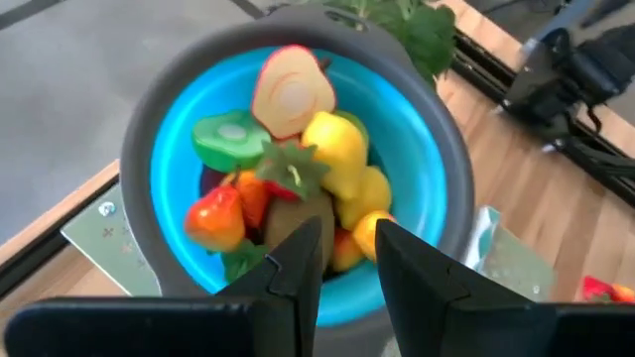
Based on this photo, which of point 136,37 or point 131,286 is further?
point 136,37

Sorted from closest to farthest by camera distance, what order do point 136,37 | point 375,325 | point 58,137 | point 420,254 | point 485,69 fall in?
point 420,254, point 375,325, point 485,69, point 58,137, point 136,37

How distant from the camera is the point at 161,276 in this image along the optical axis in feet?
0.460

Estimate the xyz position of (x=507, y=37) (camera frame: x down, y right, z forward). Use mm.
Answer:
(-286, 373, 632)

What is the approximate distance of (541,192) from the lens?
510 millimetres

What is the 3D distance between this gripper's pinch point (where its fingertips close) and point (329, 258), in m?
0.101

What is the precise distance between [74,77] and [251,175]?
151.9 centimetres

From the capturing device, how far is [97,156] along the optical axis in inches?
47.38

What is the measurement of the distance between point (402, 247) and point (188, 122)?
0.163 meters

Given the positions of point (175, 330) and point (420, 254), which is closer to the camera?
point (175, 330)

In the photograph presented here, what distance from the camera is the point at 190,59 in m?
0.188

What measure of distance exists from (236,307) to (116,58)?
5.512 feet

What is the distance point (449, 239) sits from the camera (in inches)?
7.34

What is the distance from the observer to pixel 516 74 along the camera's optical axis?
0.573 meters

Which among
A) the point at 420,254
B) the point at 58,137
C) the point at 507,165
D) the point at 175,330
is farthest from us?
the point at 58,137

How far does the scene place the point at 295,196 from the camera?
7.56 inches

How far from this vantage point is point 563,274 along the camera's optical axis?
0.463 meters

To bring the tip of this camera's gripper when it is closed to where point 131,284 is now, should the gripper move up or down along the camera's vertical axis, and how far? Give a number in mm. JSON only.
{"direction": "down", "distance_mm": 48}

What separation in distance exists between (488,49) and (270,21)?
0.542m

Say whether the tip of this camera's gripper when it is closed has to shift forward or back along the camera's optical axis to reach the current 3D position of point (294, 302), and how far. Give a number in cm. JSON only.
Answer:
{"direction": "back", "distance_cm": 5.2}

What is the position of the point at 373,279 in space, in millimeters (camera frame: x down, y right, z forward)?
(59, 33, 194)

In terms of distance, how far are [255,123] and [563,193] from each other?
0.537 metres

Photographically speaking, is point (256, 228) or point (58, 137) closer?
point (256, 228)

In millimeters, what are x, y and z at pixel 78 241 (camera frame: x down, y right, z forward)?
(40, -158, 208)

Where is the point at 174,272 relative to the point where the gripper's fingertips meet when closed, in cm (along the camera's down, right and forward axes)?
(2.2, -7.6, 3.4)

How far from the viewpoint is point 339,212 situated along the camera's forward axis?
0.212 m

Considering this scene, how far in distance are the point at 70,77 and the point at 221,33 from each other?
148.4 centimetres
